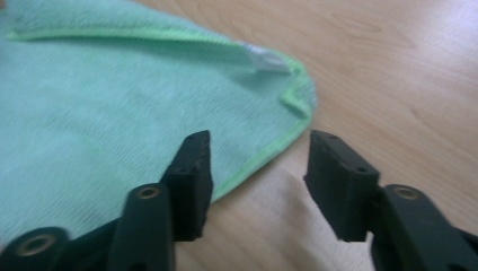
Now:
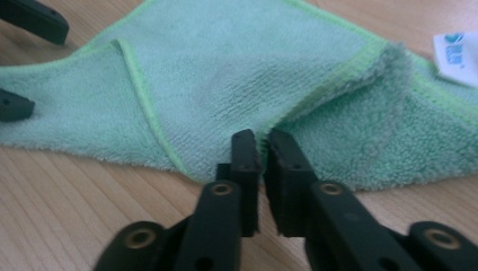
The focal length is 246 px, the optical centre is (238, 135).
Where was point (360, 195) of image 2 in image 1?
hidden
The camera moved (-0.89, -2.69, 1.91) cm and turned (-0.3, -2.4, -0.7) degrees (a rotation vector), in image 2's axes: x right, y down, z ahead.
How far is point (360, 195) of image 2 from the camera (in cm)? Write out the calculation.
Match in image 1: hidden, so can't triangulate
Depth ≈ 10.0 cm
